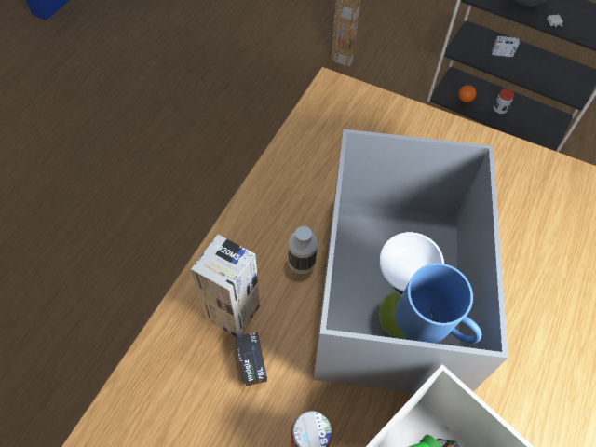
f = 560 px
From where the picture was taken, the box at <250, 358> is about 961 mm away.
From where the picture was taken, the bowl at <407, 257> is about 948 mm away.
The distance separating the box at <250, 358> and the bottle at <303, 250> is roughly 209 mm.
